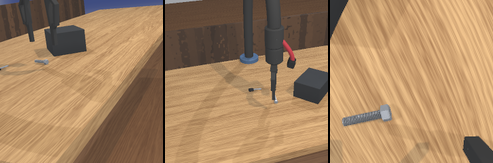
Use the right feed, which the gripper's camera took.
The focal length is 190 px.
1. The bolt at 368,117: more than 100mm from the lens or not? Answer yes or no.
Yes
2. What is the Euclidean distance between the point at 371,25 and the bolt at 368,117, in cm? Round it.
Roughly 8cm
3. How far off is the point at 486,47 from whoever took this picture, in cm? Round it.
Roughly 16cm
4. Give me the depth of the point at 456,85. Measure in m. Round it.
Roughly 0.16m
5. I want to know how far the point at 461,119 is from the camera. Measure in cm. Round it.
Roughly 17cm
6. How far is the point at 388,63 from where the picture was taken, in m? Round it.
Roughly 0.16m
